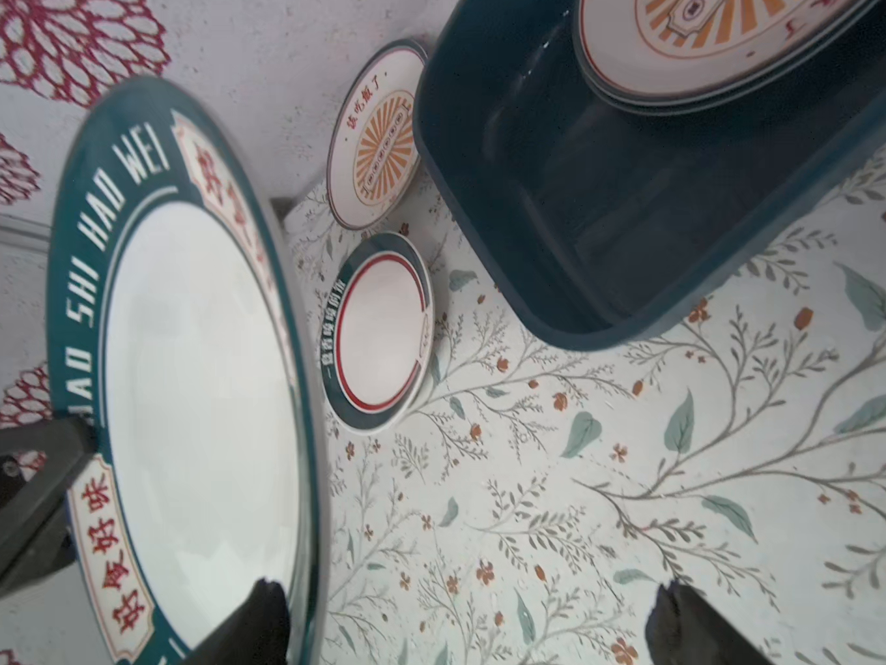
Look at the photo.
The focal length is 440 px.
How far are you from the teal-lettered plate seen at (180, 353)? Measure from the fingertips. [millimeters]
Answer:
The teal-lettered plate seen at (180, 353) is 125 millimeters away.
